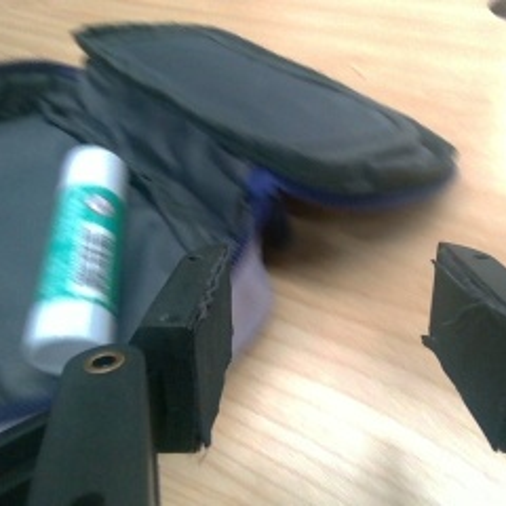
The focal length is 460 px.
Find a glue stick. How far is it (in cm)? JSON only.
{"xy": [70, 325], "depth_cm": 14.3}
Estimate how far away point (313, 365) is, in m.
0.161
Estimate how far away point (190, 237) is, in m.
0.190
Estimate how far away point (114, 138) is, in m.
0.236
